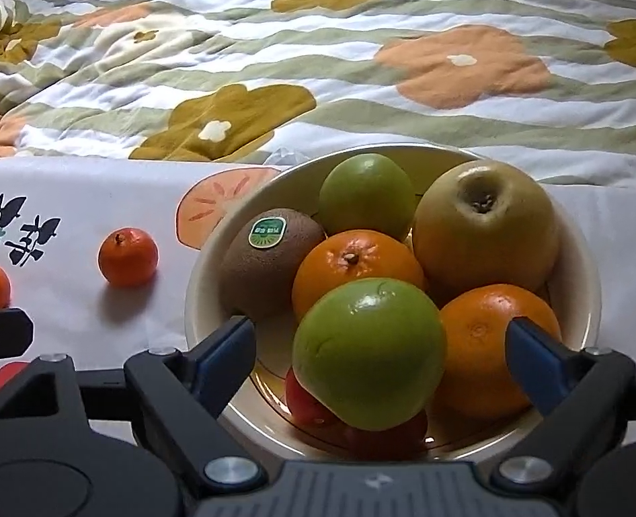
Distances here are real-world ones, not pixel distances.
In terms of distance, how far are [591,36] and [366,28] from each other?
432mm

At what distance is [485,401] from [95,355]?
21.4 centimetres

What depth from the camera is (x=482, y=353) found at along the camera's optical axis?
180 millimetres

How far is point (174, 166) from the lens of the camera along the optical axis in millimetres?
380

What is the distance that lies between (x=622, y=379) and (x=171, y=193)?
1.086 ft

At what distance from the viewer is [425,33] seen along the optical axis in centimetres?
82.4

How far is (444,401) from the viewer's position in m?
0.19

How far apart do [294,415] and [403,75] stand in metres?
0.65

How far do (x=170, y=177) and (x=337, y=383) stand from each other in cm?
28.4

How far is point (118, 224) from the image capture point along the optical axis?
0.34 m

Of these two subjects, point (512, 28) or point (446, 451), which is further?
point (512, 28)

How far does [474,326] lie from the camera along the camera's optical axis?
0.614 ft

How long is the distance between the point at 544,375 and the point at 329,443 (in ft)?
0.37

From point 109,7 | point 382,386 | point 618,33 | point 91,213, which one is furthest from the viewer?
point 109,7

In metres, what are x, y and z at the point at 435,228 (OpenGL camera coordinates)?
(0.053, 0.013, -0.221)

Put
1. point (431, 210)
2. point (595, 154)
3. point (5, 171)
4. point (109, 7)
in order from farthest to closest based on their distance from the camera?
1. point (109, 7)
2. point (595, 154)
3. point (5, 171)
4. point (431, 210)

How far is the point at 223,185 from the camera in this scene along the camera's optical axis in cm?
35.2

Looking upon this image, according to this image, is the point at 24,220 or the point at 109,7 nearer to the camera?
the point at 24,220

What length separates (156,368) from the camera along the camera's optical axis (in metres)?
0.09

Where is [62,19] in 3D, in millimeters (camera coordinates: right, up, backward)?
(-735, 633, -1151)

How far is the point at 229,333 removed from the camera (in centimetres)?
12.3

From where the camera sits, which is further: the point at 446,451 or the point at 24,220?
the point at 24,220

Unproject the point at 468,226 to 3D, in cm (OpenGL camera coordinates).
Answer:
(6.5, 1.3, -21.1)
